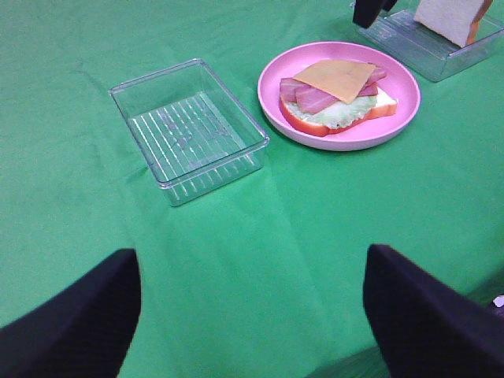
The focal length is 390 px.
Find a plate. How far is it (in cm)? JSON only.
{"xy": [399, 83], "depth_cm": 53.8}
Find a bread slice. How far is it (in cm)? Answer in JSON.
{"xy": [453, 19], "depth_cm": 60.6}
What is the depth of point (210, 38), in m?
0.66
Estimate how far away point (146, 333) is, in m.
0.35
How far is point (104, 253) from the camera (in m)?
0.40
